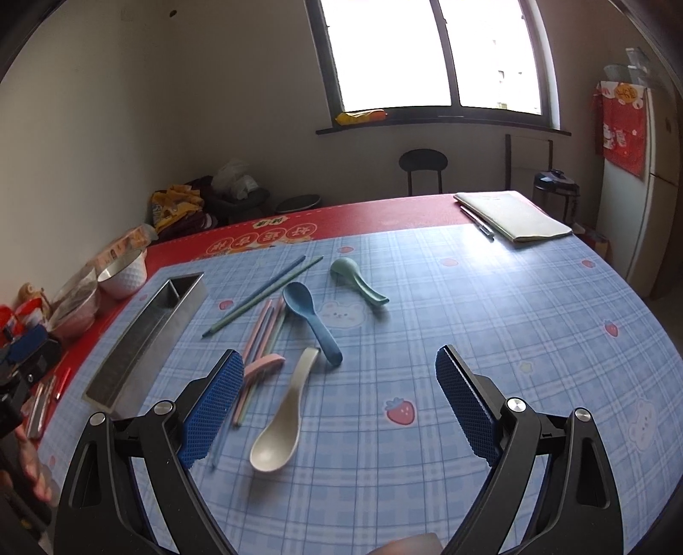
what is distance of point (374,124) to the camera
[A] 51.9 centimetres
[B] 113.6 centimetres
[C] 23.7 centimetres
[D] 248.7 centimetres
B
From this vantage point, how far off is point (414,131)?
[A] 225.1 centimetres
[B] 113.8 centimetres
B
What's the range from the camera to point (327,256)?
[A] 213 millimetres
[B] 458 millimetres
B
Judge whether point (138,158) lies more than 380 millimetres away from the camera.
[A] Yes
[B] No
A
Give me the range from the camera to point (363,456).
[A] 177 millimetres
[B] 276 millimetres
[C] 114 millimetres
A
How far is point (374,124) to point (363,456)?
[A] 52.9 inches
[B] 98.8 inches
A
